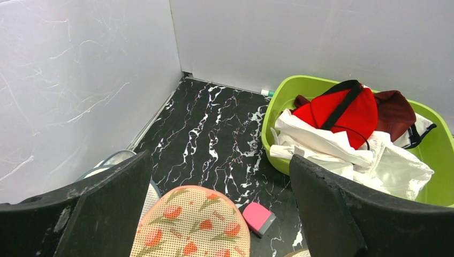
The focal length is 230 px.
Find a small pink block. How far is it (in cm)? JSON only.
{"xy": [259, 217], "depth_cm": 40.8}
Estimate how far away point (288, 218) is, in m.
0.43
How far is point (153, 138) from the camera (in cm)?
55.1
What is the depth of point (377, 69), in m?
0.53
